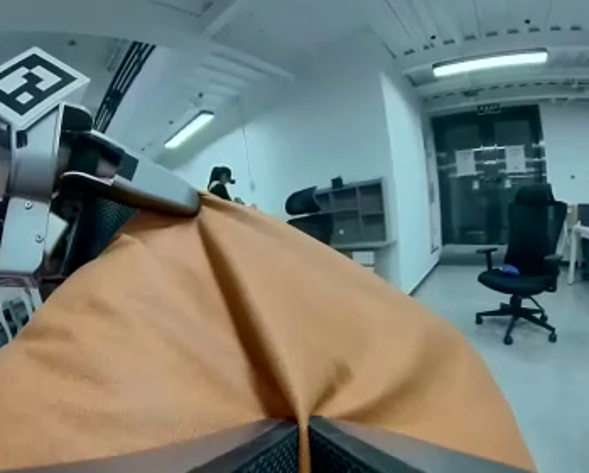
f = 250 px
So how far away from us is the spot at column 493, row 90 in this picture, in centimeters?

Estimated at 309.5 centimeters.

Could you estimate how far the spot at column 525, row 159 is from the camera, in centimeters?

Approximately 333.2 centimeters.

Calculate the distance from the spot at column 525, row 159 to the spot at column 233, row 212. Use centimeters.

It's about 506.8 centimeters.

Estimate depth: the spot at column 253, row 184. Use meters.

3.519 meters, roughly.

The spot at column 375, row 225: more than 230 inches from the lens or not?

nope

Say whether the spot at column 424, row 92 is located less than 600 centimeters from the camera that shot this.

yep

